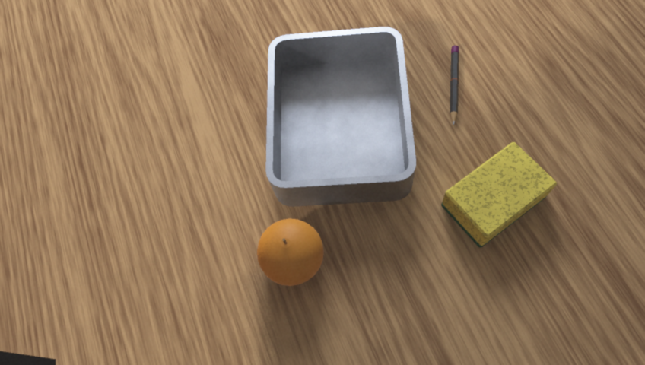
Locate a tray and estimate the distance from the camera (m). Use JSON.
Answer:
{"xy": [339, 118], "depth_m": 0.551}

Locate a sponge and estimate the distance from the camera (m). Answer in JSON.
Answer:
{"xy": [497, 194], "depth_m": 0.467}

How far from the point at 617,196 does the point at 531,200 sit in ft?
0.33

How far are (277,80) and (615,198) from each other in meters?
0.36

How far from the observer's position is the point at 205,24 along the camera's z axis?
2.050ft

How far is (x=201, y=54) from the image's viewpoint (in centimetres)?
60.7

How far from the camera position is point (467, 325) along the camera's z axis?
1.495 feet

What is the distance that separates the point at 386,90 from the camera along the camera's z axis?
55.9 cm

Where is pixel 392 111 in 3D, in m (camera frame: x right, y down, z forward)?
(0.075, -0.077, 0.548)

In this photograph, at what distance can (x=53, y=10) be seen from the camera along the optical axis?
658mm

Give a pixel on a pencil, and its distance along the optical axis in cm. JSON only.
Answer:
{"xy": [454, 82], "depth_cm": 55.0}

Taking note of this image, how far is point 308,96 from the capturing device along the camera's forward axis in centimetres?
56.6

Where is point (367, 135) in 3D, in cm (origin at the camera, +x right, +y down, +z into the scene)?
(4.8, -5.0, 53.9)

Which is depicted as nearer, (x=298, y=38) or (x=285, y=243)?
(x=285, y=243)

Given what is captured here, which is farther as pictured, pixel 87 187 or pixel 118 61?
pixel 118 61

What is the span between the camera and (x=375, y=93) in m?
0.56

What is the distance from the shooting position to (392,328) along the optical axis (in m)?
0.46

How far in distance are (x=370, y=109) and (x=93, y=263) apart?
1.077 feet

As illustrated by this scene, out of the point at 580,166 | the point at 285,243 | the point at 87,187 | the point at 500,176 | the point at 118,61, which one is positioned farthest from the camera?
the point at 118,61

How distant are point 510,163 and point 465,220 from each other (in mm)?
69
